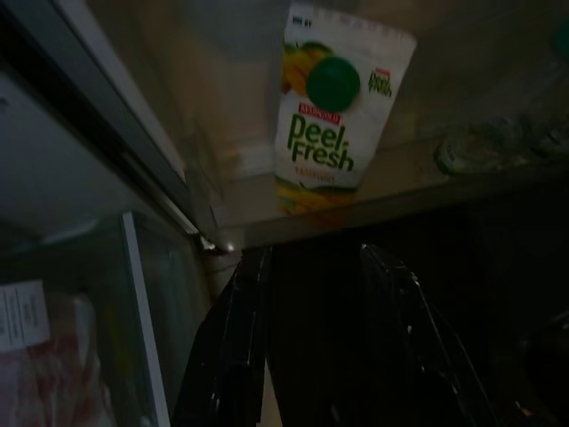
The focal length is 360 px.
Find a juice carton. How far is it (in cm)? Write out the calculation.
Location: (337, 107)
Opposite edges: (280, 104), (381, 131)
Size in pixels = sqrt((381 - 280)**2 + (131 - 104)**2) = 105 px
Physical size ~ 6.9 cm
Distance from the camera = focal length * physical size / size in pixels = 360 * 6.9 / 105 = 23.7 cm
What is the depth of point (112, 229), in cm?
40.7
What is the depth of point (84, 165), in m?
0.303
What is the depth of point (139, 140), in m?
0.296
